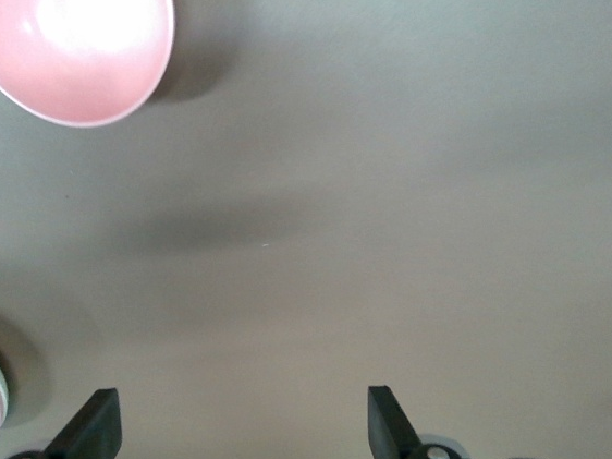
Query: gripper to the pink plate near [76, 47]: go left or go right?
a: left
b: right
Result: a
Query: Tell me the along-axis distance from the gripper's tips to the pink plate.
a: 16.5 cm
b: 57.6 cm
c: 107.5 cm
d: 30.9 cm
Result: a
